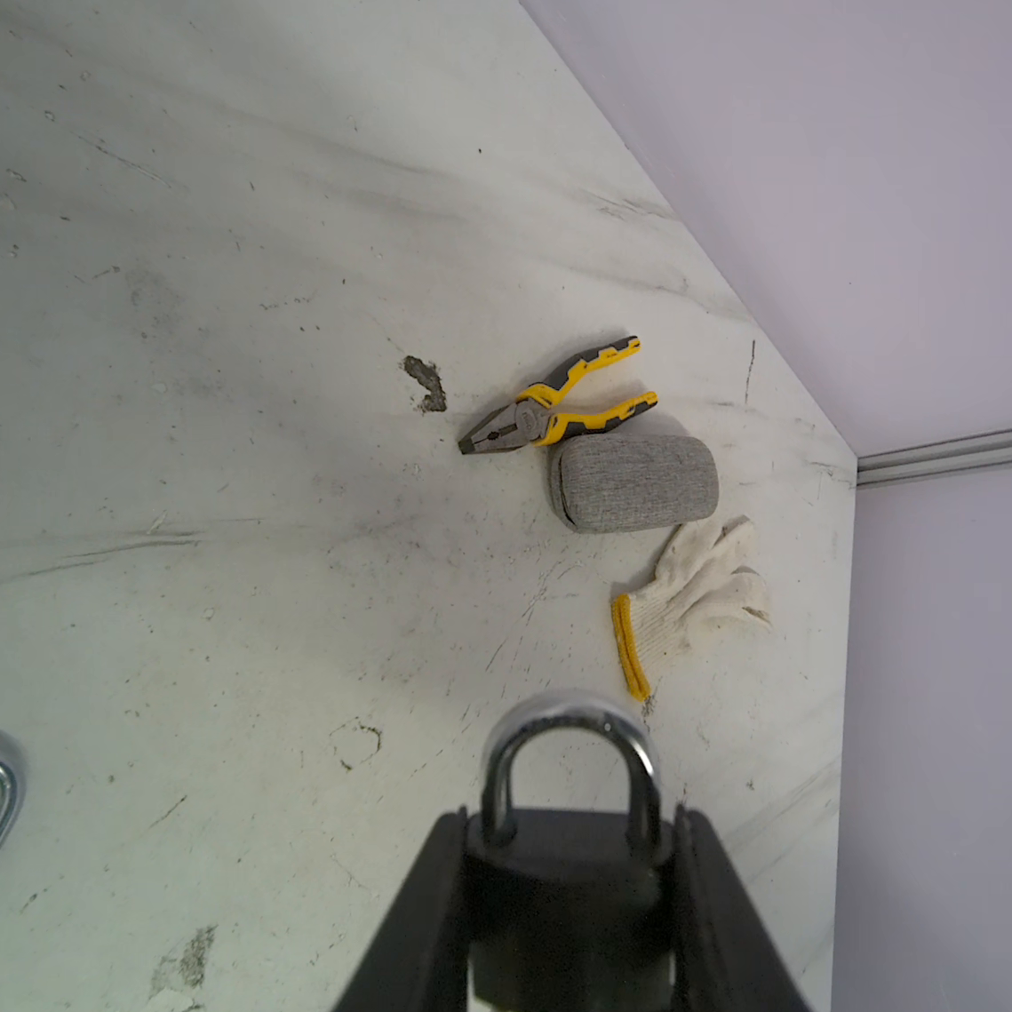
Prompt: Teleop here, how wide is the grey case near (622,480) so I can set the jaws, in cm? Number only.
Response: 5.9

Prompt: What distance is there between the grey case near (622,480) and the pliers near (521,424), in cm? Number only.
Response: 7.2

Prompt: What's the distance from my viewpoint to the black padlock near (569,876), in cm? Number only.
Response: 8.0

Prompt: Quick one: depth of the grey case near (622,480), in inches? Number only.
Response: 14.6

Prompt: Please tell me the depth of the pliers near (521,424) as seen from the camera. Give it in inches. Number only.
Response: 13.6

